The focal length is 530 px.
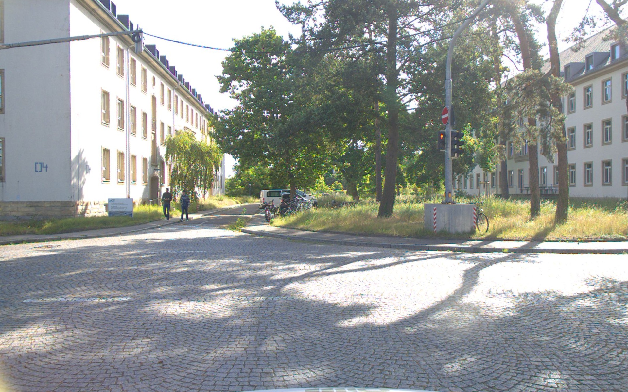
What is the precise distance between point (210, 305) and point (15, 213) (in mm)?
25404

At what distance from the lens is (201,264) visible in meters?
11.1

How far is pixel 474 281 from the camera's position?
907 centimetres

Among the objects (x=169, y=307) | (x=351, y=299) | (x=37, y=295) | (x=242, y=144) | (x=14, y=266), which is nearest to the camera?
(x=169, y=307)

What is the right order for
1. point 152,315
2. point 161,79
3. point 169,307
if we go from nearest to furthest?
point 152,315 < point 169,307 < point 161,79

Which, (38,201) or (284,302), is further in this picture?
(38,201)

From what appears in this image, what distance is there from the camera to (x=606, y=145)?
1863 inches

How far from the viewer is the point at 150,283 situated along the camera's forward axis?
29.8 ft

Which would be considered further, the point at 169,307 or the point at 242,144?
the point at 242,144

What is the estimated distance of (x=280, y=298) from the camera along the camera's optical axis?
7818 millimetres

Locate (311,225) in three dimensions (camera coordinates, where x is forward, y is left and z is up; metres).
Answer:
(21.57, 0.31, -1.29)

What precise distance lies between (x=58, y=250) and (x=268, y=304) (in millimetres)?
10024

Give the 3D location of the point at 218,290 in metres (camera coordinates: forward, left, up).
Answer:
(8.24, 1.57, -1.46)

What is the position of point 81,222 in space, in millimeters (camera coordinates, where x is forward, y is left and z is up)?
(25430, 11434, -1347)

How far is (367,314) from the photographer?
685 cm

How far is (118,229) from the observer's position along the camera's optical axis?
24.1m

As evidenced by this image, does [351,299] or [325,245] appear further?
[325,245]

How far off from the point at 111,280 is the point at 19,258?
502 centimetres

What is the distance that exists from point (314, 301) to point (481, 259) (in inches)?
225

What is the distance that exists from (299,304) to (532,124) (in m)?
14.8

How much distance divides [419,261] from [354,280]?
2.75 meters

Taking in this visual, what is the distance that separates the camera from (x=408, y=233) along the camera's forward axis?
702 inches

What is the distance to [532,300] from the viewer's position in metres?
7.50
